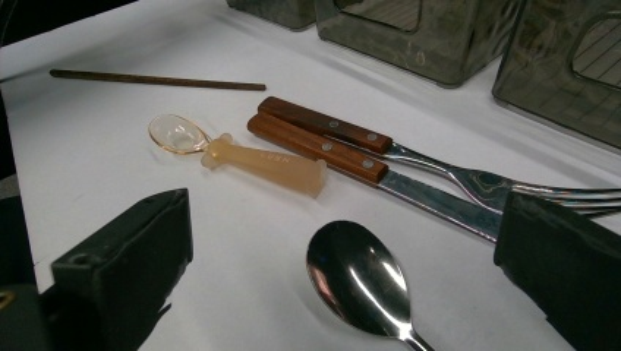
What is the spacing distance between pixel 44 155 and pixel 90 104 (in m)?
0.065

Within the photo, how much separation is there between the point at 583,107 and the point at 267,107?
0.591 feet

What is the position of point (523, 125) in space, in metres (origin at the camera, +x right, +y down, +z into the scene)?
(0.125, -0.030, 0.185)

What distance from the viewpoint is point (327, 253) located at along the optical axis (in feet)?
0.426

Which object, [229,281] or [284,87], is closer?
[229,281]

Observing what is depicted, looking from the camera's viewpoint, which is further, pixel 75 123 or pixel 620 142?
pixel 75 123

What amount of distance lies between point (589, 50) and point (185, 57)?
12.34 inches

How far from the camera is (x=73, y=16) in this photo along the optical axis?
461 millimetres

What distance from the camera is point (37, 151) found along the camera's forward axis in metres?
0.245

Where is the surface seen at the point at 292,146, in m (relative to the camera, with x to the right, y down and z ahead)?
(-0.011, -0.017, 0.195)

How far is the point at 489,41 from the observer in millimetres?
213

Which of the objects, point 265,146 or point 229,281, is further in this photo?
point 265,146

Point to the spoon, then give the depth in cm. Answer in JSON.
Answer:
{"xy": [359, 281], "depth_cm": 12.5}

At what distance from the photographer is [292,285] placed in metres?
0.141

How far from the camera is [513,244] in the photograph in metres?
0.082

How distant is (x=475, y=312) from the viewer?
0.404 feet

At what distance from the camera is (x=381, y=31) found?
236 mm
